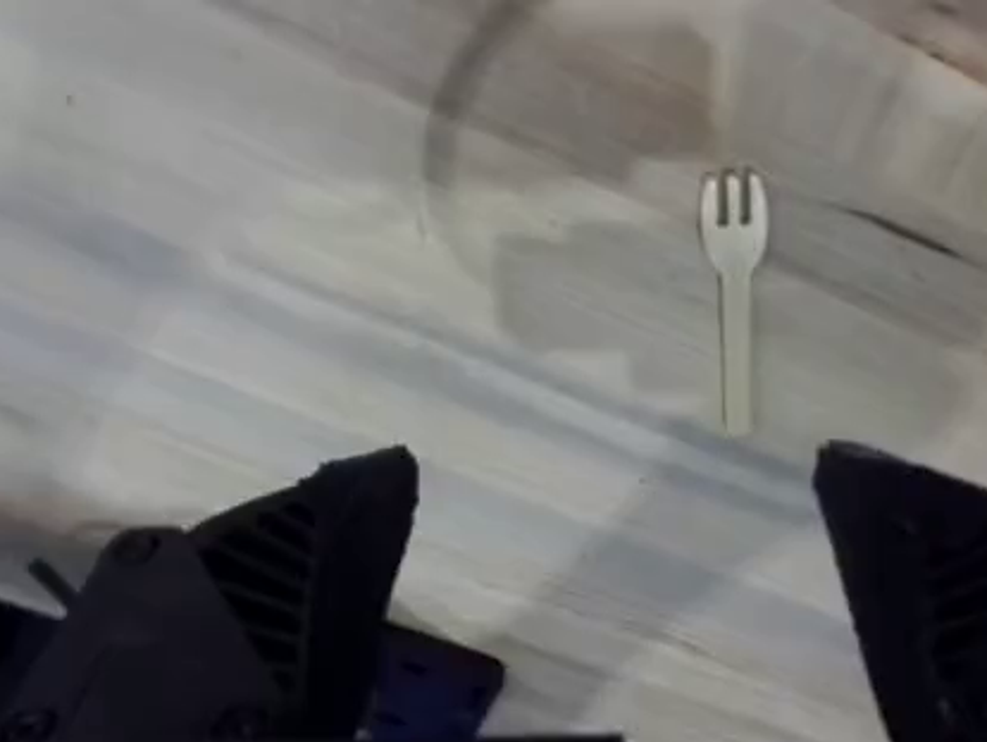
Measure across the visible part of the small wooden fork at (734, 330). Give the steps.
Physical size ≈ 11.4 cm
Opposite edges: (734, 168), (734, 435)
Size in pixels = 435 - 168 = 267 px
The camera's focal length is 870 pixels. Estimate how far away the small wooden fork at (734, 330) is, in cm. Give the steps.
Distance = focal length × physical size / size in pixels = 870 × 11.4 / 267 = 37.1 cm
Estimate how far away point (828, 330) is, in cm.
36.3
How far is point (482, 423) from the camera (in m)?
0.38
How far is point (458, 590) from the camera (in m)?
0.43
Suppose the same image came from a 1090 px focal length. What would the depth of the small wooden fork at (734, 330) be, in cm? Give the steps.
Distance = focal length × physical size / size in pixels = 1090 × 11.4 / 267 = 46.5 cm
